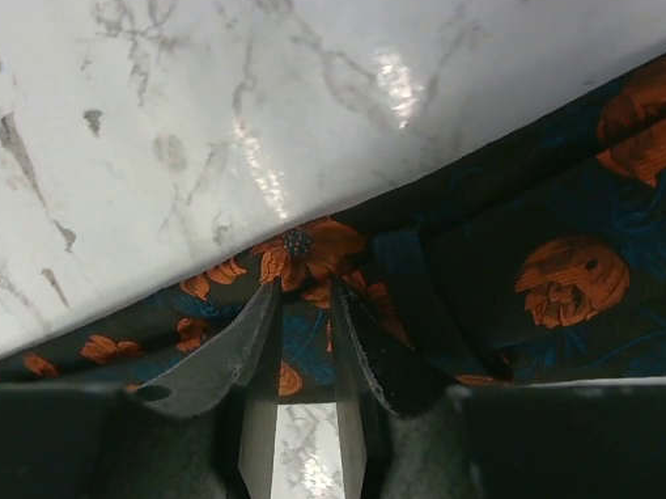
| the orange flower near x=572, y=277 width across | 2.2 centimeters |
